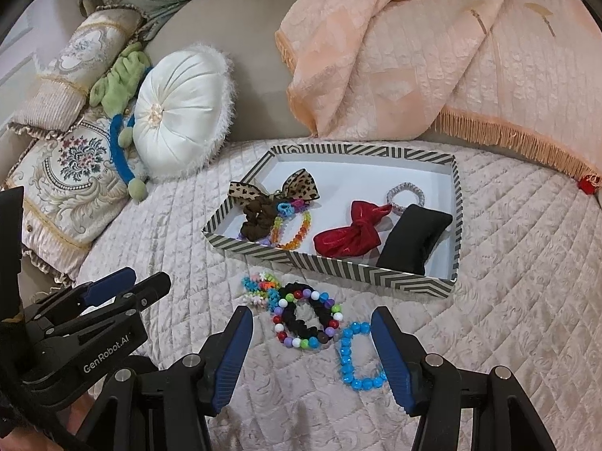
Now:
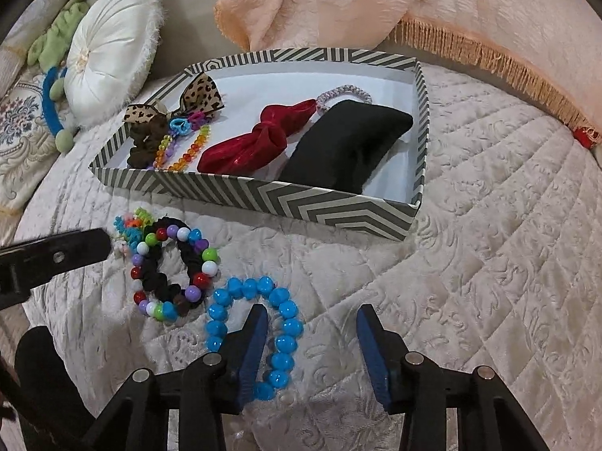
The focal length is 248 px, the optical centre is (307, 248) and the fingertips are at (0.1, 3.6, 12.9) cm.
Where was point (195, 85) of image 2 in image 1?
[298, 178]
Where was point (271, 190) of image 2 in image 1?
[377, 272]
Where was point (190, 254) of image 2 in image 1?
[322, 308]
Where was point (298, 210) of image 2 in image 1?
[390, 283]
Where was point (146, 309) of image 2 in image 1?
[292, 342]
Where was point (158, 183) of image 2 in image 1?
[286, 258]
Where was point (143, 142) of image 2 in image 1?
[255, 218]
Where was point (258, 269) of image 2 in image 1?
[367, 316]
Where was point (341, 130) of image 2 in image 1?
[413, 234]
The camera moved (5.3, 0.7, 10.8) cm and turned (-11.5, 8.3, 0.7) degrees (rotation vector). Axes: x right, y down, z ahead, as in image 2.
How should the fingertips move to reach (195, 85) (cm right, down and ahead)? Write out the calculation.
Match in image 1: (298, 178)
Lens distortion: too large to triangulate
Depth ≈ 19.3 cm
Right of the camera ≈ -11.4 cm
Down from the camera ≈ -16.6 cm
From the fingertips = (right, down, depth) − fingertips = (-11.4, -16.6, 19.3) − (0.1, 3.6, 12.9) = (-11.5, -20.2, 6.4) cm
Between the fingers? no
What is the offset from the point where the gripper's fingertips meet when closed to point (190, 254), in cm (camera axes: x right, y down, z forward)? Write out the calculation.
Match in image 1: (322, 308)
Lens distortion: too large to triangulate
Depth ≈ 14.6 cm
Right of the camera ≈ -7.5 cm
Down from the camera ≈ 0.4 cm
From the fingertips = (right, down, depth) − fingertips = (-7.5, 0.4, 14.6) − (0.1, 3.6, 12.9) = (-7.6, -3.2, 1.7) cm
Between the fingers? no
